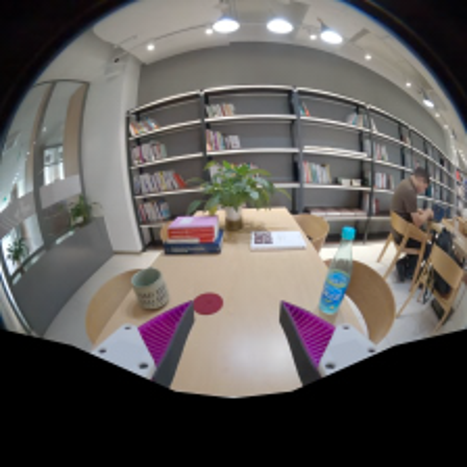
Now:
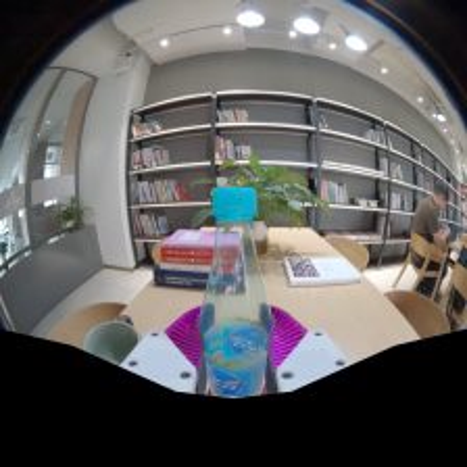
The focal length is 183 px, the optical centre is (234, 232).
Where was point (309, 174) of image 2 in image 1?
[293, 157]
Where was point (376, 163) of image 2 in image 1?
[360, 145]
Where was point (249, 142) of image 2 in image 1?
[236, 132]
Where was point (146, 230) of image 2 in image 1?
[150, 216]
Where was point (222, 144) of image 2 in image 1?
[212, 137]
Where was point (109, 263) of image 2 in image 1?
[118, 249]
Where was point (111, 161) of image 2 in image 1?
[113, 159]
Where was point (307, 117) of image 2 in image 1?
[290, 105]
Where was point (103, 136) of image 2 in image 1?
[103, 137]
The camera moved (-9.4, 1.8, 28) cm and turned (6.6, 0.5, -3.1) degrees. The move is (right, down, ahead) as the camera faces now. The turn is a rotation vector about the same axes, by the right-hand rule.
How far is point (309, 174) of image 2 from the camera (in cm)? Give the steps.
Match in image 1: (293, 157)
Lens distortion: too large to triangulate
Depth by eye ≈ 192.3 cm
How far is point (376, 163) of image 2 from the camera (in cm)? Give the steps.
Match in image 1: (360, 145)
Lens distortion: too large to triangulate
Depth by eye ≈ 175.8 cm
